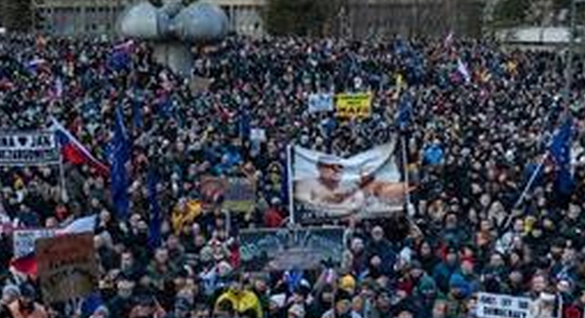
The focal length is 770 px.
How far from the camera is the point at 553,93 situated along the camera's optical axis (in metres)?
27.7

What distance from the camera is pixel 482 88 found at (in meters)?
28.3

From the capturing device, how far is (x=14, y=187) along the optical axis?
1357 cm

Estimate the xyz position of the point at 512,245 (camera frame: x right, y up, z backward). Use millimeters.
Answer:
(3095, -1221, -12045)

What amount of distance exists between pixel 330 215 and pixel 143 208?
377 cm

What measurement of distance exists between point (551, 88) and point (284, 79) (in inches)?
366

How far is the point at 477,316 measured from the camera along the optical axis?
847cm

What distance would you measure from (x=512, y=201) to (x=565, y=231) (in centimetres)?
224

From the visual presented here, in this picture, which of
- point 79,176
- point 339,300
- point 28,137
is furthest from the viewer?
point 79,176

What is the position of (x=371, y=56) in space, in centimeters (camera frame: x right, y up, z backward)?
(332, 446, -3425)

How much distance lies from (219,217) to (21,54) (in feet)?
71.5

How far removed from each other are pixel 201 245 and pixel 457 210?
4909mm

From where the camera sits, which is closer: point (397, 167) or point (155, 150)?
point (397, 167)

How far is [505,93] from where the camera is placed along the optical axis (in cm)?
2715

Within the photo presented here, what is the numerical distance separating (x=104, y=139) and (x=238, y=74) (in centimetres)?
1388

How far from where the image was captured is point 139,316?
8081mm

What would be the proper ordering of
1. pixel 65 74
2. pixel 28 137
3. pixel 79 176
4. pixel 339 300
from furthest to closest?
pixel 65 74
pixel 79 176
pixel 28 137
pixel 339 300

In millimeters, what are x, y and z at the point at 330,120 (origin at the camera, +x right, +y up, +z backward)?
(1009, 1097, -22411)

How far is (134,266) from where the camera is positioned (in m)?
10.2

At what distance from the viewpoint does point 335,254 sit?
9957 millimetres

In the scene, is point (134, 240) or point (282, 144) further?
point (282, 144)

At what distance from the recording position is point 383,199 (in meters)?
12.4

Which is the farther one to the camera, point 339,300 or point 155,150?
point 155,150
